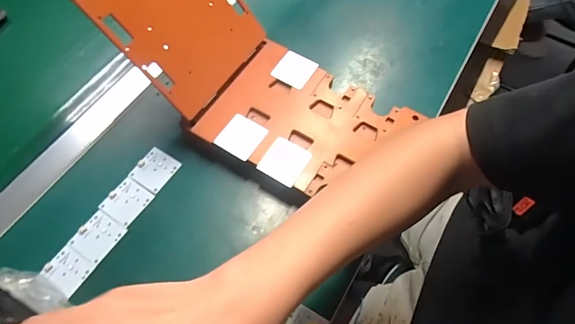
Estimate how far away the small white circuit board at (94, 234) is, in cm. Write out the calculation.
Endpoints: (112, 219), (81, 254)
True size ≈ 5.2 cm
Apparent size = √((112 − 81)² + (254 − 219)²) = 47 px
Focal length ≈ 370 px
Depth = focal length × true size ÷ apparent size = 370 × 5.2 ÷ 47 = 40.9 cm
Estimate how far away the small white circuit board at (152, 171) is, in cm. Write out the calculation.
Endpoints: (167, 154), (142, 186)
True size ≈ 4.9 cm
Apparent size = √((167 − 142)² + (186 − 154)²) = 41 px
Depth = focal length × true size ÷ apparent size = 370 × 4.9 ÷ 41 = 44.2 cm
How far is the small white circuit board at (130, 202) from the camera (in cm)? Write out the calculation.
Endpoints: (141, 186), (112, 218)
True size ≈ 5.0 cm
Apparent size = √((141 − 112)² + (218 − 186)²) = 43 px
Depth = focal length × true size ÷ apparent size = 370 × 5.0 ÷ 43 = 43.0 cm
